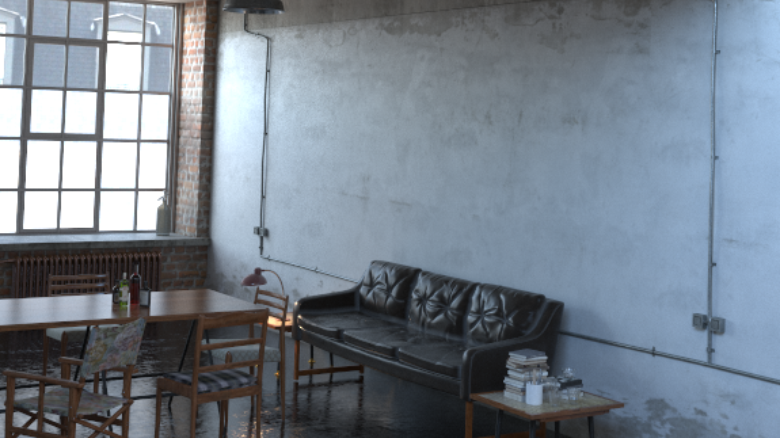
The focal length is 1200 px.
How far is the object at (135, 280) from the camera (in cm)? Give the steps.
Edge pixels: (136, 260), (134, 307)
Real size ≈ 34.9 cm
Size in pixels = sqrt((136 - 134)^2 + (307 - 260)^2) = 47 px
Depth = focal length * real size / size in pixels = 1200 * 34.9 / 47 = 891.1 cm
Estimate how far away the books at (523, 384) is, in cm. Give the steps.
Edge pixels: (503, 381), (545, 384)
Real size ≈ 28.7 cm
Size in pixels = sqrt((545 - 503)^2 + (384 - 381)^2) = 42 px
Depth = focal length * real size / size in pixels = 1200 * 28.7 / 42 = 820.0 cm
